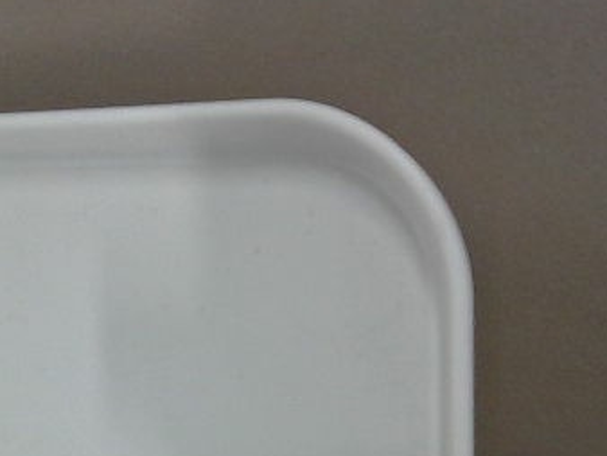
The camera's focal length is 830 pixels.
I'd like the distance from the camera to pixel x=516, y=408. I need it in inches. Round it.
7 in
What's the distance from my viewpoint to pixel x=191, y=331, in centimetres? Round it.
18 cm
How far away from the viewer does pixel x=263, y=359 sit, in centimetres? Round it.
18 cm
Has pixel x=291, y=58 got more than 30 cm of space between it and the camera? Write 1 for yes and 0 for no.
0
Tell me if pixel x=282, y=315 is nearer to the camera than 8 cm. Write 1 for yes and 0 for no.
0
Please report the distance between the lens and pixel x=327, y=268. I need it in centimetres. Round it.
18 cm
